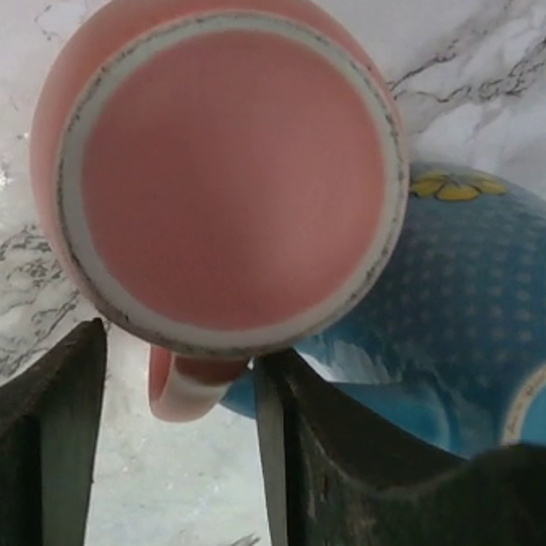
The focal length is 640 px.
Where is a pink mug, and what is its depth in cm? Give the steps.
Pixel: (230, 177)
Edges: (115, 0), (320, 329)
Apparent span = √((320 - 115)² + (329 - 0)²) = 388 px
Physical span ≈ 6.6 cm
Depth = focal length × physical span / apparent span = 640 × 6.6 / 388 = 10.9 cm
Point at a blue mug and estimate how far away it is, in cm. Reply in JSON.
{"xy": [522, 307], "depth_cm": 12.6}
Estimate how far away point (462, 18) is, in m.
0.197
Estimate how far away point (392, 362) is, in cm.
14.9
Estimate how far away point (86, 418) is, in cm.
13.1
